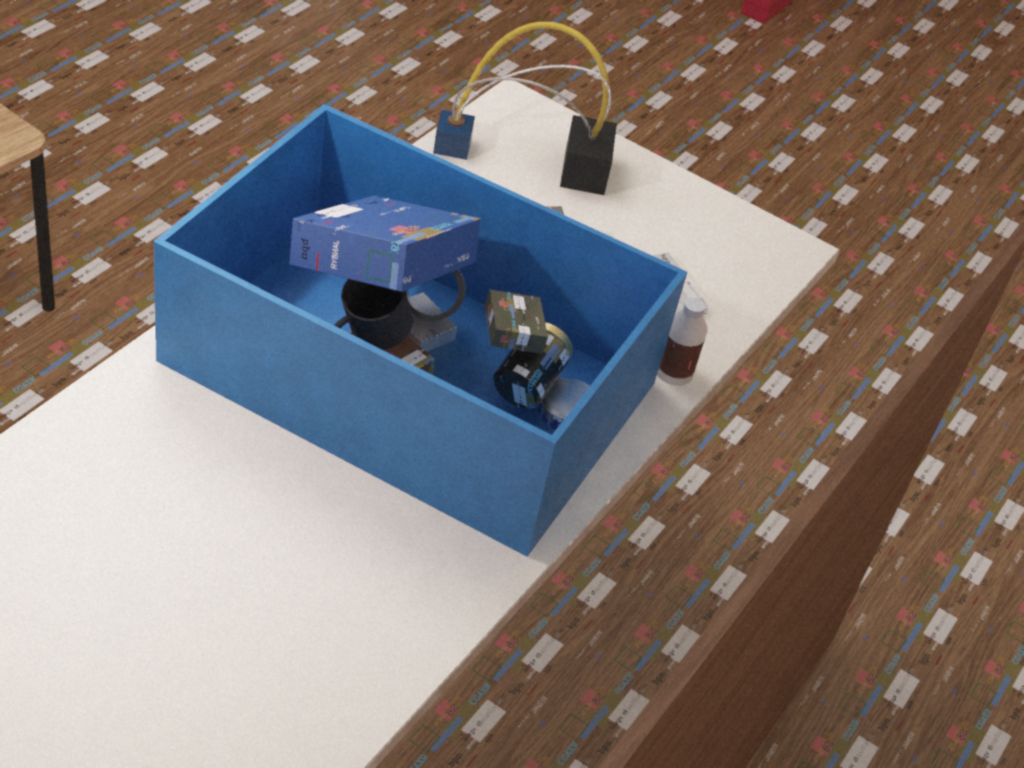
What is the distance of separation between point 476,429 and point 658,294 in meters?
0.397

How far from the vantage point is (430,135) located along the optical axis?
267.8 centimetres

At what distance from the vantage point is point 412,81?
4.312 metres

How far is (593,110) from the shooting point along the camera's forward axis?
14.244ft

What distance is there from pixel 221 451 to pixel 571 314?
1.815 feet

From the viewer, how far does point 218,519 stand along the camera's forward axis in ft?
6.649

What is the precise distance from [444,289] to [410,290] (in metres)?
0.053

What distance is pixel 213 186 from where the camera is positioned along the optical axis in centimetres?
387.0

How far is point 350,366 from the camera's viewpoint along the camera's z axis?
200.8 centimetres

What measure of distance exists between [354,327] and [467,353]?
0.222 m

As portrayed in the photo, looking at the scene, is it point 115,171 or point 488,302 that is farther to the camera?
point 115,171

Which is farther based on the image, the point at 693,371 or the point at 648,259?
the point at 693,371

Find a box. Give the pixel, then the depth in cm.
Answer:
(515,321), 216.2 cm

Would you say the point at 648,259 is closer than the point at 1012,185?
Yes

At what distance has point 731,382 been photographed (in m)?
3.646

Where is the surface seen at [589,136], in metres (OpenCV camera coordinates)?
(0.129, -0.411, 2.611)

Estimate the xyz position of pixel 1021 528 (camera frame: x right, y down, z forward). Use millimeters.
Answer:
(1117, 317, 3451)

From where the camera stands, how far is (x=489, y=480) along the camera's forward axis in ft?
6.578
